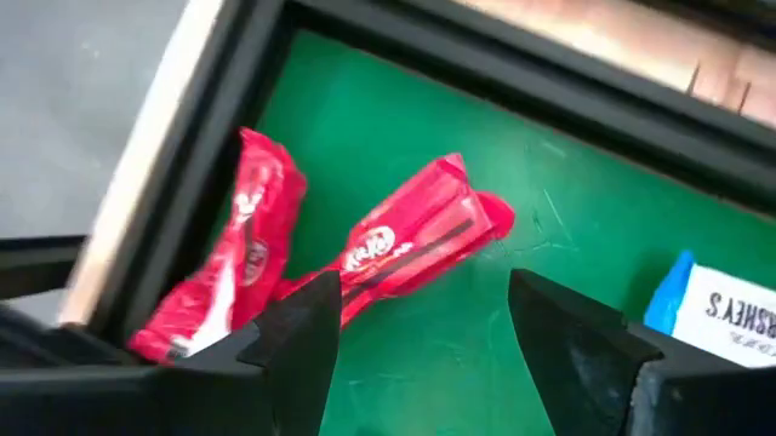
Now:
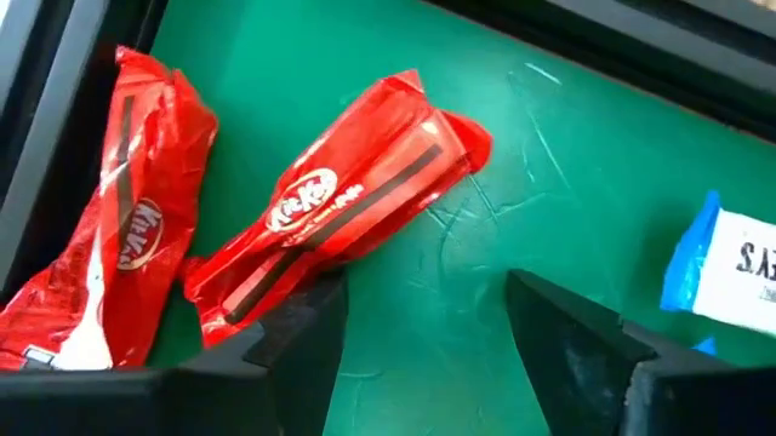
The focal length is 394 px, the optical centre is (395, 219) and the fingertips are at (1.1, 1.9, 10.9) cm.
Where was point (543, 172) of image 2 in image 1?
[549, 225]
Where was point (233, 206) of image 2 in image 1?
[314, 244]
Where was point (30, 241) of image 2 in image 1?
[176, 259]
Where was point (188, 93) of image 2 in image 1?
[289, 164]
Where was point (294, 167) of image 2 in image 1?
[363, 223]
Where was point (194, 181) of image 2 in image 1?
[290, 225]
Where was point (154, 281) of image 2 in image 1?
[258, 295]
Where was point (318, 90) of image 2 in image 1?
[382, 156]
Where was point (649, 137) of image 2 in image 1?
[638, 200]
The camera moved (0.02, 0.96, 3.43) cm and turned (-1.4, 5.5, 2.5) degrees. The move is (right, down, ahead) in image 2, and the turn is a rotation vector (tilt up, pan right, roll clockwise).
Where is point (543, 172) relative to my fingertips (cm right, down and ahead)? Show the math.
Match in image 1: (549, 225)
Lens distortion: small
Corrected for the turn = (549, 225) rotated by (1.4, -5.5, -2.5) degrees = (507, 210)
Disparity in y = 210 - 172 = 38 px
Pixels from centre = 210 - 219 = -9 px
Depth = (focal length · move down - pixels from centre · move ahead) / disparity = (394 · 0.96 - (-9) · 3.43) / 38 = (378.24 - (-30.87)) / 38 = 409.11 / 38 = 10.8 cm
Right of the camera = (x - centre x) · depth / focal length = (543 - 395) · 10.8 / 394 = 4.1 cm
Down from the camera = (y - centre y) · depth / focal length = (172 - 219) · 10.8 / 394 = -1.3 cm
Offset = (right, down, depth) - fingertips = (4.1, -1.3, 10.8) - (1.1, 1.9, 10.9) = (3.0, -3.2, -0.1) cm
Between the fingers? no
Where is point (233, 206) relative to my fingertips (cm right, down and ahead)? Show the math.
Match in image 1: (314, 244)
Lens distortion: small
Corrected for the turn = (314, 244) rotated by (1.4, -5.5, -2.5) degrees = (275, 239)
Disparity in x = 275 - 233 = 42 px
Pixels from centre = 275 - 395 = -120 px
Depth = (focal length · move right - pixels from centre · move ahead) / disparity = (394 · 0.02 - (-120) · 3.43) / 42 = (7.88 - (-411.6)) / 42 = 419.48 / 42 = 10.0 cm
Right of the camera = (x - centre x) · depth / focal length = (233 - 395) · 10.0 / 394 = -4.1 cm
Down from the camera = (y - centre y) · depth / focal length = (206 - 219) · 10.0 / 394 = -0.3 cm
Offset = (right, down, depth) - fingertips = (-4.1, -0.3, 10.0) - (1.1, 1.9, 10.9) = (-5.2, -2.2, -0.9) cm
Between the fingers? no
